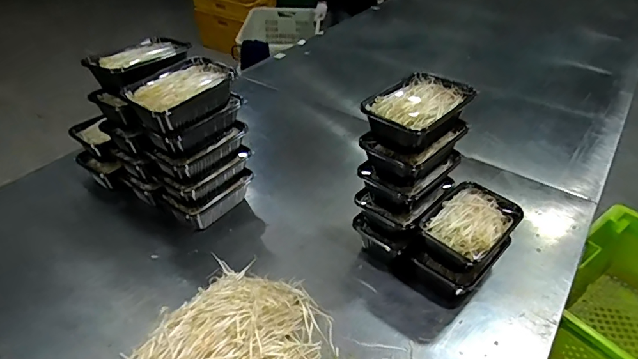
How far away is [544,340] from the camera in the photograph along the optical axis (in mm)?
740

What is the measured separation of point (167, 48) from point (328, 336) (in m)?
0.629

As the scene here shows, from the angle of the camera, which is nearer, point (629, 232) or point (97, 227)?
point (97, 227)

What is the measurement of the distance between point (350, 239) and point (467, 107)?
58.5 cm

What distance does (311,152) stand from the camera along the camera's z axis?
1149 millimetres

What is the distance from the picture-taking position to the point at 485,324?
0.753 meters

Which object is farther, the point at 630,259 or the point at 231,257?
the point at 630,259

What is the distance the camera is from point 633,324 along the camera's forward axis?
103.6 cm

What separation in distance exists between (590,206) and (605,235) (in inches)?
5.75

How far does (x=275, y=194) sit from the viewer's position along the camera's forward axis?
1.005 meters

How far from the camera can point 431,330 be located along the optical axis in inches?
29.34

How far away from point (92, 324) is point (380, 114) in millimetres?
593

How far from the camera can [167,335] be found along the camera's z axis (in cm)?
66.0

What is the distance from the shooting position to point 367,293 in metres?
0.798

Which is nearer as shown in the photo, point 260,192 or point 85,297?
point 85,297

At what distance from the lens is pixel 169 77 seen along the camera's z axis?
31.16 inches

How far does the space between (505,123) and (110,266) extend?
101.9 centimetres

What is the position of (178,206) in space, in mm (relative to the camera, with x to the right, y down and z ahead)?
(-282, 54, 895)

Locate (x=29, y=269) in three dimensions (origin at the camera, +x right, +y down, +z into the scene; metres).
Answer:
(-0.544, 0.170, 0.841)

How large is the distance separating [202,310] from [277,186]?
0.399 m

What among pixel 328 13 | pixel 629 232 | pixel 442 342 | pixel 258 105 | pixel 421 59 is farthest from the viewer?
pixel 328 13

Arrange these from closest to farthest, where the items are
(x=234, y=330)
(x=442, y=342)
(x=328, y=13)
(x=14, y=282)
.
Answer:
(x=234, y=330)
(x=442, y=342)
(x=14, y=282)
(x=328, y=13)

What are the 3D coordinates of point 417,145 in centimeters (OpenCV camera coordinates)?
(15.3, -5.3, 69.8)
